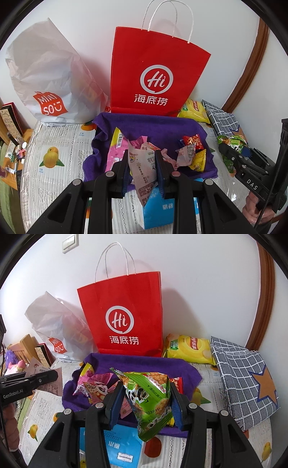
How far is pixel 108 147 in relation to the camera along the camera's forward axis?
0.277m

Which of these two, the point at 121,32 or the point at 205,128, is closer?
the point at 121,32

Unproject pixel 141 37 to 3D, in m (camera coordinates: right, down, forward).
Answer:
(-0.001, -0.174, 0.170)

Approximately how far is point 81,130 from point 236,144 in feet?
1.230

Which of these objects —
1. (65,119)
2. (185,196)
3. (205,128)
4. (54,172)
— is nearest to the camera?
(185,196)

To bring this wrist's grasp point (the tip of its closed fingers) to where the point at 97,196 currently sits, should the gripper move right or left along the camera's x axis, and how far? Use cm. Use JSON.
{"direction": "left", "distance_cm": 2.6}

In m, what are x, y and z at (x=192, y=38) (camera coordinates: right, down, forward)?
(0.174, -0.303, 0.269)

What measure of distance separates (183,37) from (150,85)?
230mm

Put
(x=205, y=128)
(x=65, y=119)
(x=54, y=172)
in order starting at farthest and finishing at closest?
(x=205, y=128), (x=65, y=119), (x=54, y=172)

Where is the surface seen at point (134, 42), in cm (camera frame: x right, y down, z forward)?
(-1.6, -16.6, 17.7)

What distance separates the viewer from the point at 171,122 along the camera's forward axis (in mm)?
362

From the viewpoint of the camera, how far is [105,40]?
0.804 feet

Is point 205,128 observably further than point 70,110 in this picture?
Yes

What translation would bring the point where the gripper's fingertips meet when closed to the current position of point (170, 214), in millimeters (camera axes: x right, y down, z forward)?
(53, 131, 22)

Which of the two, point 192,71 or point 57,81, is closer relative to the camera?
point 57,81

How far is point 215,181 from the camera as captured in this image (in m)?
0.266

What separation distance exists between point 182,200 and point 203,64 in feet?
0.943

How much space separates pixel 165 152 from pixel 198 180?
0.362 feet

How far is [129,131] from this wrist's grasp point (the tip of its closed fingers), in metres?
0.199

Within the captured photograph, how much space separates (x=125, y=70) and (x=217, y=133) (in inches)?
16.67

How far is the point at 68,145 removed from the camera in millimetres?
254

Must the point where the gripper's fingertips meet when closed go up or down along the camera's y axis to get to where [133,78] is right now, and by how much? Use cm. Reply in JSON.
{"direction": "up", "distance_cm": 14.6}

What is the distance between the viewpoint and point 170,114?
0.354 m

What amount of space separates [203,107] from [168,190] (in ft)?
1.562

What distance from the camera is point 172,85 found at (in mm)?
271

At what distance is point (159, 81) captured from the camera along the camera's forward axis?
0.851 feet

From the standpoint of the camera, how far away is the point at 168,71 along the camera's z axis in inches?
9.34
